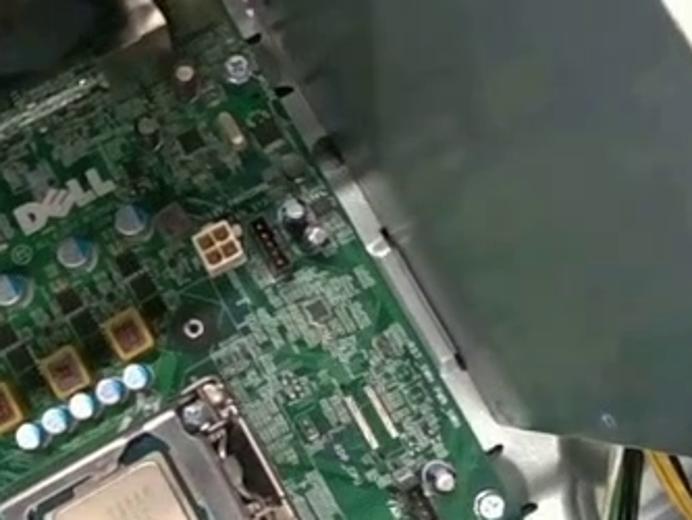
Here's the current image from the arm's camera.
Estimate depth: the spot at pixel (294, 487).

20.7 cm

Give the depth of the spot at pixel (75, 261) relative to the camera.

20.2 cm

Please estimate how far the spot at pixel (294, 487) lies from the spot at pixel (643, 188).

13.4 cm

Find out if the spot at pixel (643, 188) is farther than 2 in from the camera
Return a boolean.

True

